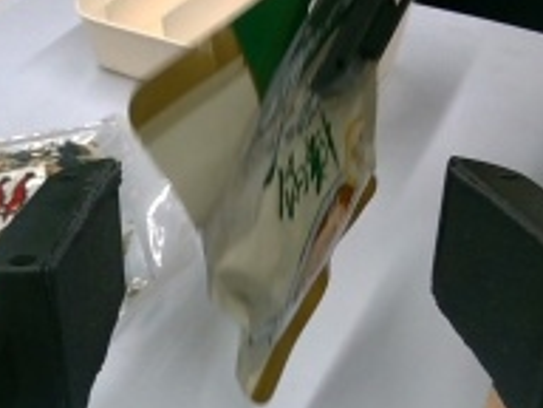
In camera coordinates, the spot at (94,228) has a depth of 4 in.
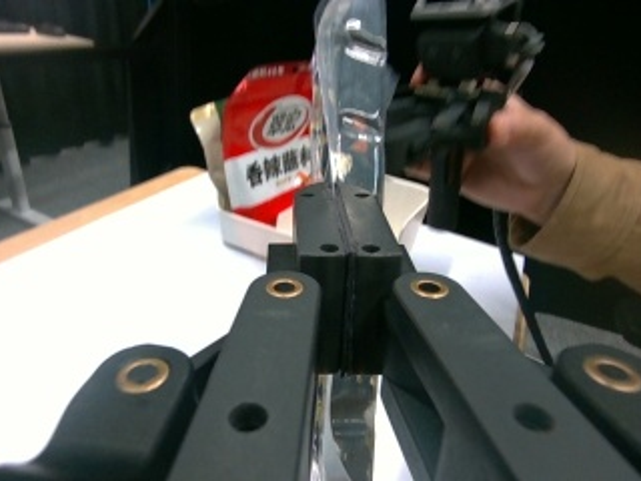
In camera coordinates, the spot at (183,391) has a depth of 2 in.
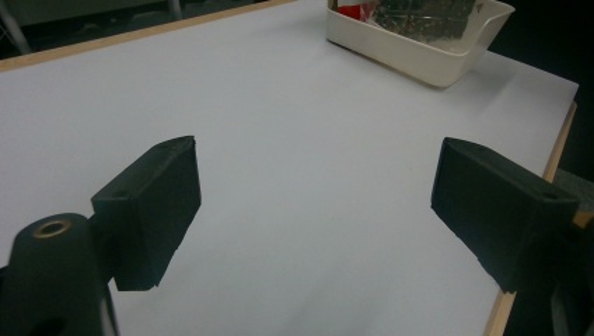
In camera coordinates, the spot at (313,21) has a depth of 22 in.
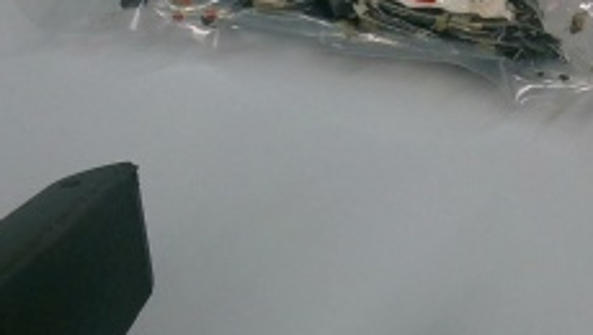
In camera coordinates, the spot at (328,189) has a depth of 7 in.
